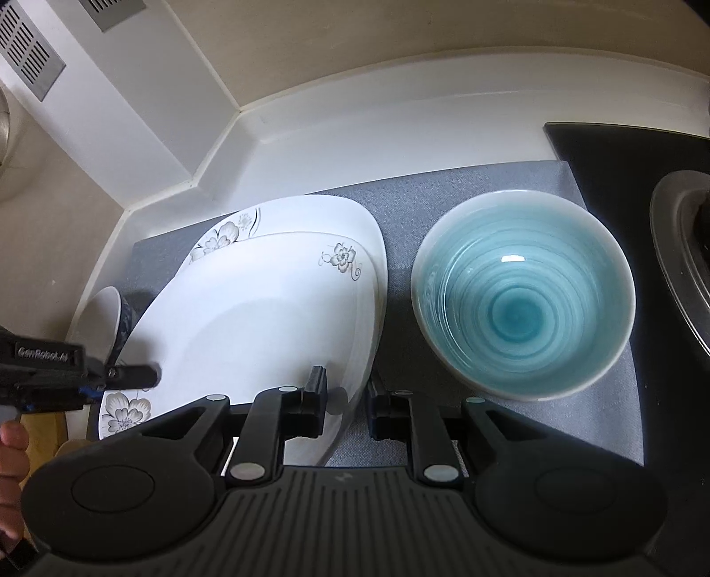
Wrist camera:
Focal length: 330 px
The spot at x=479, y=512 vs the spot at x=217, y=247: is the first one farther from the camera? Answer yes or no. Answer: No.
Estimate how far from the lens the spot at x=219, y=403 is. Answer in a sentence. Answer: Along the camera's viewing axis, the spot at x=219, y=403 is 8.5 centimeters out.
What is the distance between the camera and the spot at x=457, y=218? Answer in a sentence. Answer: The range from the camera to the spot at x=457, y=218 is 17.1 centimeters.
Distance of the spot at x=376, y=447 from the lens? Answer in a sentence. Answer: The estimated depth of the spot at x=376, y=447 from the camera is 17.2 centimeters.
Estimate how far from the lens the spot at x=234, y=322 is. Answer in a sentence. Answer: The distance from the camera to the spot at x=234, y=322 is 21.5 centimeters.
